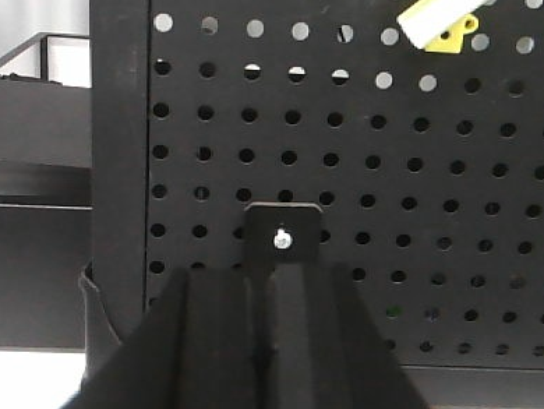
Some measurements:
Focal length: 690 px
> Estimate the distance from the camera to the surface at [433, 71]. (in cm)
24.1
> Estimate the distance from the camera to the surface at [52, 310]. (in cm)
30.9
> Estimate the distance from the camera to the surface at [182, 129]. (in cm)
24.5
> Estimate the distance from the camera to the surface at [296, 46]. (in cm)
23.5
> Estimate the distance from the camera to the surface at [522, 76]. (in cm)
24.2
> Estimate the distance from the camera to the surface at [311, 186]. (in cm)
25.7
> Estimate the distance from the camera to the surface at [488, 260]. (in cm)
27.3
